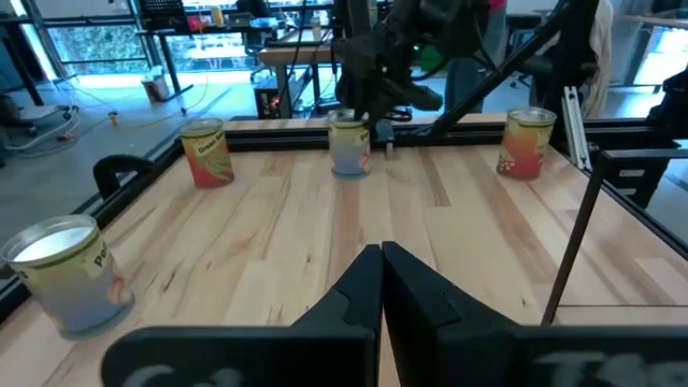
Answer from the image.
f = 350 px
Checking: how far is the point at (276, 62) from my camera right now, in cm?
180.2
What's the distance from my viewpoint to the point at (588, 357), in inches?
1.4
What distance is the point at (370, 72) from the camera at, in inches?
17.7
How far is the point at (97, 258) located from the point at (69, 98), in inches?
191.2
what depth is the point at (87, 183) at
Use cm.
231.5
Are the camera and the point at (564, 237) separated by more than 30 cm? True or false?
True.
